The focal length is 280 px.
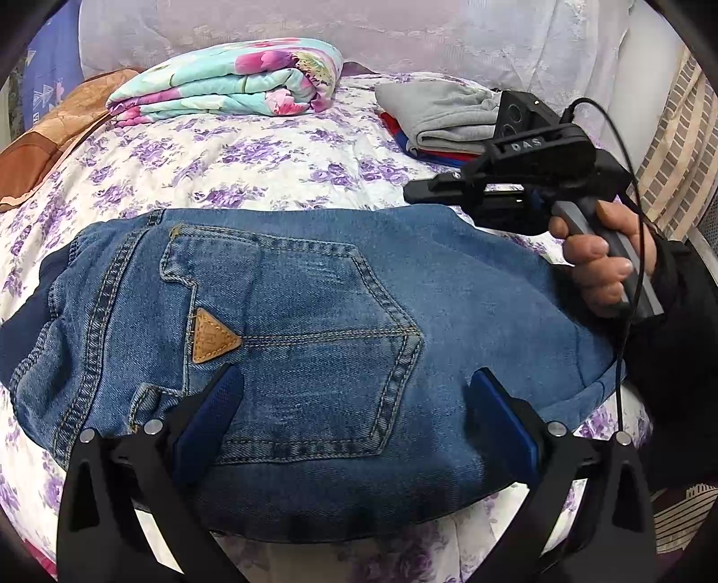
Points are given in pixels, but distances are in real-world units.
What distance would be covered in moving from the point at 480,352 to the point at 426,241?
0.075 metres

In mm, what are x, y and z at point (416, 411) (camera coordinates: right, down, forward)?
(24, 46, 102)

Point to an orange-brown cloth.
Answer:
(45, 143)

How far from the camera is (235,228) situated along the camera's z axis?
137 millimetres

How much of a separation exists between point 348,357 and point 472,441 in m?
0.063

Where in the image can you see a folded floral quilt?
[234,85]

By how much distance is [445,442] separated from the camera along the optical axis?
0.093 meters

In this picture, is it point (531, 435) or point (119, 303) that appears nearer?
point (531, 435)

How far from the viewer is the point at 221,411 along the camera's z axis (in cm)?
7.9

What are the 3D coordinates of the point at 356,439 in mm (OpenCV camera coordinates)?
(0, 53, 91)

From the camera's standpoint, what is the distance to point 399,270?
145 mm

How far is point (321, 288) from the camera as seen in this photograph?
0.127 m

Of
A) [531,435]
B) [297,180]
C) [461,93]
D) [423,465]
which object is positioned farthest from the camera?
[461,93]

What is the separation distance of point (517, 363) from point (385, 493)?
0.297 ft

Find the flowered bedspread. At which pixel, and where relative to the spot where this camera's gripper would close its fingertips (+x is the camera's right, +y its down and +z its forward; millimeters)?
[234,162], offset (-127, -172, 111)

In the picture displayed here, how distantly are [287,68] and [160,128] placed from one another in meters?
0.214

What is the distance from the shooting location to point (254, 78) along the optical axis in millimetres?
313

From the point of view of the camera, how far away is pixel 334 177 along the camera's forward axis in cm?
24.3

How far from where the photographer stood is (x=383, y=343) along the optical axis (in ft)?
0.384

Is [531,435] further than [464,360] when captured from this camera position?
No
